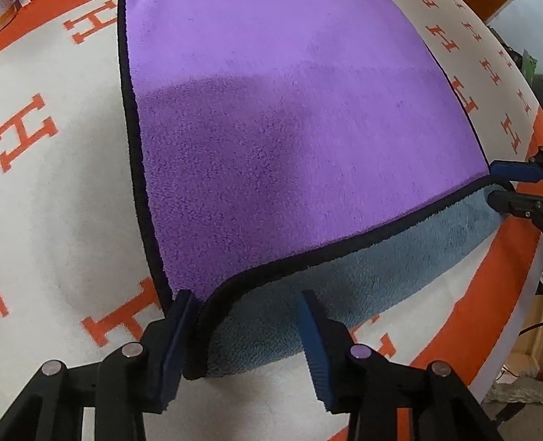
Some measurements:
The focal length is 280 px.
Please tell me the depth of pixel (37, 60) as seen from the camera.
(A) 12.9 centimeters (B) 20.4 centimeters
A
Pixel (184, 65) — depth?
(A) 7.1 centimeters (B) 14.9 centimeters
B
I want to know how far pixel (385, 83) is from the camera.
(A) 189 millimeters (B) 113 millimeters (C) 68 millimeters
A
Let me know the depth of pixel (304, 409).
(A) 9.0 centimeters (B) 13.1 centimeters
B
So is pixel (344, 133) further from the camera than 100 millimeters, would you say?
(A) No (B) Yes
B
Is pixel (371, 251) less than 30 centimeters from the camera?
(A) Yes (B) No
A
